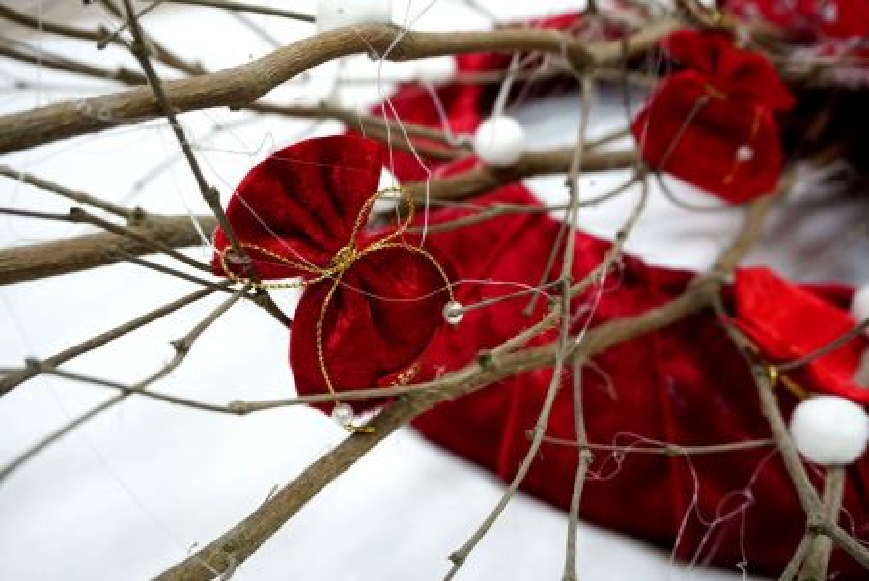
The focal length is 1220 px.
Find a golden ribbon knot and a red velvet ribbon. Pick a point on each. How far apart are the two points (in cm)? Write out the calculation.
Golden ribbon knot: at (338, 267), depth: about 36.5 cm
Red velvet ribbon: at (315, 248), depth: about 36.3 cm
Difference in the image plane: about 0.9 cm
Depth difference = 36.5 - 36.3 = 0.2 cm
Total distance = sqrt(difference in the image plane^2 + depth difference^2) = sqrt(0.9^2 + 0.2^2) = 0.9 cm
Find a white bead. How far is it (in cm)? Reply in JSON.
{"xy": [499, 141], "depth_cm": 53.2}
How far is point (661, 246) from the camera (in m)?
0.624
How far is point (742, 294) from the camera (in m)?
0.505
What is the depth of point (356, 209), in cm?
36.2
